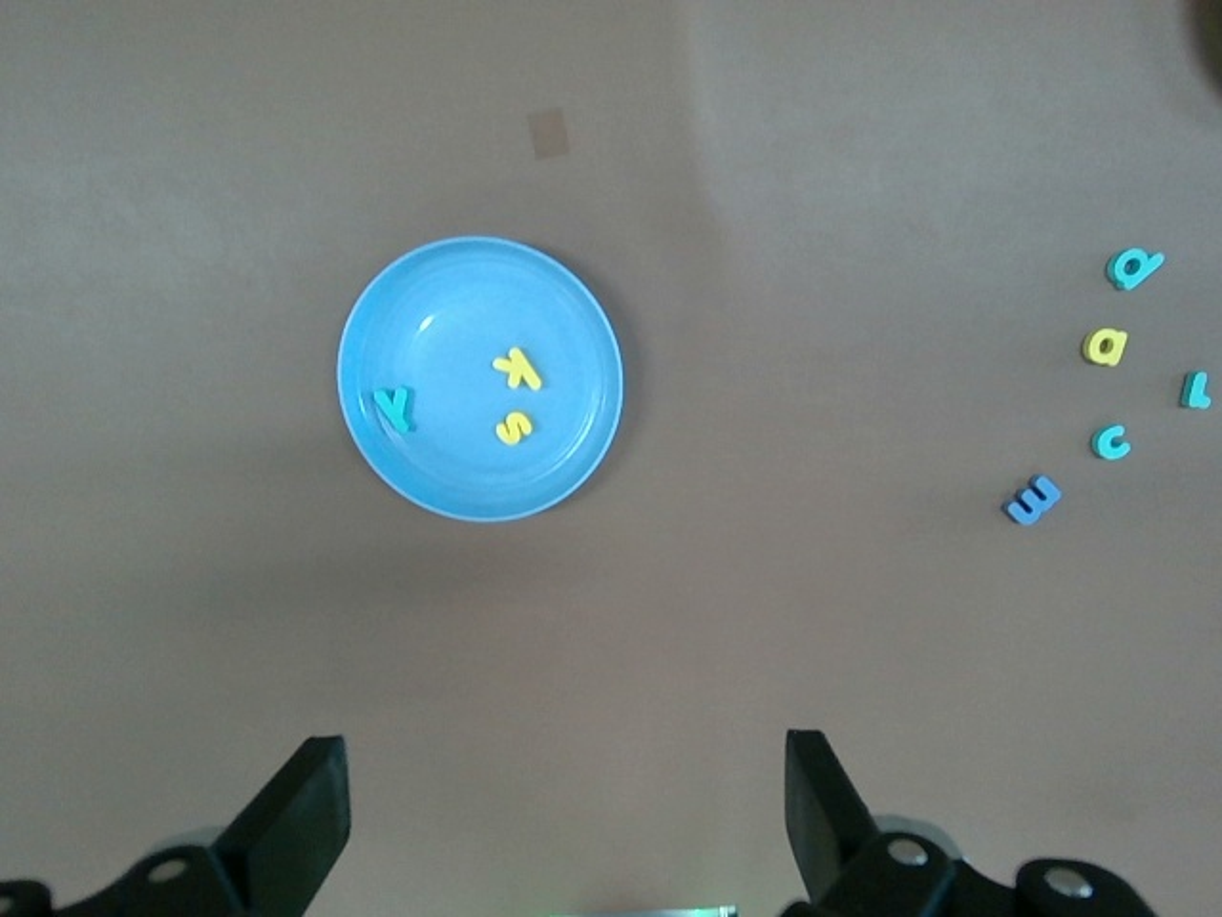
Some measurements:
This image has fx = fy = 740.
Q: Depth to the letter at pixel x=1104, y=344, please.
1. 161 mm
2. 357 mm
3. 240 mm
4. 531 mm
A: 4. 531 mm
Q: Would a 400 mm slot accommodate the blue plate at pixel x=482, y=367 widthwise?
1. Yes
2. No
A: 1. Yes
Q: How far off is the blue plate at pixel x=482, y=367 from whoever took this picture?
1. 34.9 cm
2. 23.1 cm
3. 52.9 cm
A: 3. 52.9 cm
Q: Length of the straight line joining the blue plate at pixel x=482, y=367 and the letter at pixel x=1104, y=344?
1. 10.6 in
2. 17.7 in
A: 2. 17.7 in
